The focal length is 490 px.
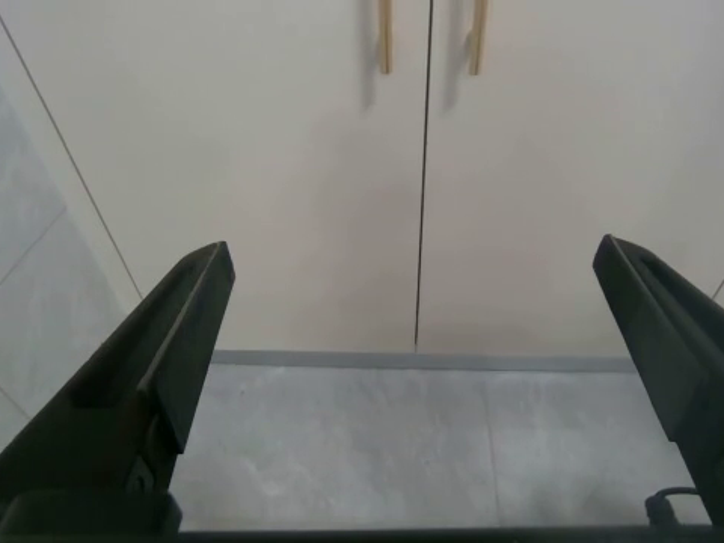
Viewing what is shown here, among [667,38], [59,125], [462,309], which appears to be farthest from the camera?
[462,309]

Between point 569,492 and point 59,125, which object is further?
point 569,492

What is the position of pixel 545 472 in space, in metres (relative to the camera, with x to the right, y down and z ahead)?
(0.269, 0.296, 0.715)

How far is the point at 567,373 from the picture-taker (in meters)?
0.824

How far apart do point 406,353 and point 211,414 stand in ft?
1.078

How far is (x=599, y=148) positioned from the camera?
0.503 metres

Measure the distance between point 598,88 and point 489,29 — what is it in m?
0.120

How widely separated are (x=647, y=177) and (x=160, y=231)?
1.854 ft

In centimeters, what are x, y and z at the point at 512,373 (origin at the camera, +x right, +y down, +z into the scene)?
(25.4, 17.3, 83.1)

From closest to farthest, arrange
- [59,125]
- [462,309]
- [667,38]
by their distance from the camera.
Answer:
[667,38] < [59,125] < [462,309]

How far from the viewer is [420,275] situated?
2.124 feet

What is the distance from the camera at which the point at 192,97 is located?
0.499 m

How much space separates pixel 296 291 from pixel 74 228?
11.03 inches

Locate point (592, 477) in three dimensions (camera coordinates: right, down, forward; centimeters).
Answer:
(33.5, 30.0, 70.5)

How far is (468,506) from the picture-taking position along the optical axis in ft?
2.252

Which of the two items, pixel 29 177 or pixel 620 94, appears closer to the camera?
pixel 620 94

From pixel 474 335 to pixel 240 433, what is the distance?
39.3cm

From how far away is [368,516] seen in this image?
2.242 ft

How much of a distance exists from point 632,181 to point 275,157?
387 millimetres

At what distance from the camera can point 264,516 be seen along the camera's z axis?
69.2cm

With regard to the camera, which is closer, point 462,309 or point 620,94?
point 620,94

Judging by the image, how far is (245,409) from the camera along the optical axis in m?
0.807

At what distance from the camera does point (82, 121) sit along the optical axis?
1.724ft
